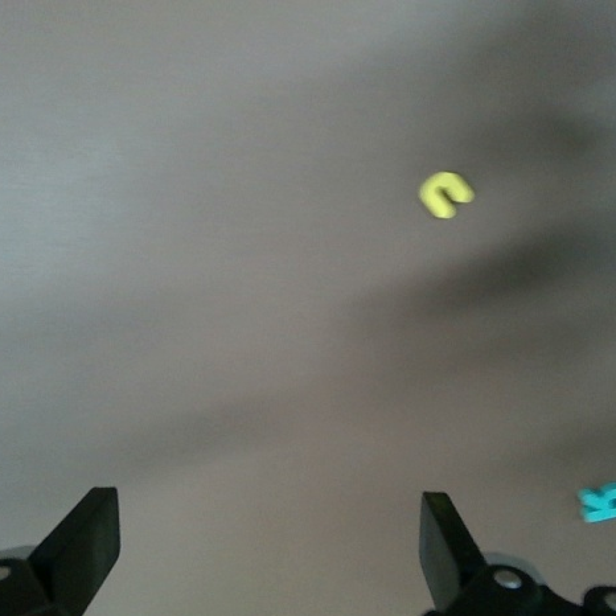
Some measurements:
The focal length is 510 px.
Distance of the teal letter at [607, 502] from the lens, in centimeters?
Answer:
37.6 cm.
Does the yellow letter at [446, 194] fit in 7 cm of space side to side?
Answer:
Yes.
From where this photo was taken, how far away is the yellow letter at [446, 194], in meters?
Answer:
0.318 m.
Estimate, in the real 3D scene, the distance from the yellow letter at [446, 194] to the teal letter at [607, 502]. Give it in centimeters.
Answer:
26.0 cm.
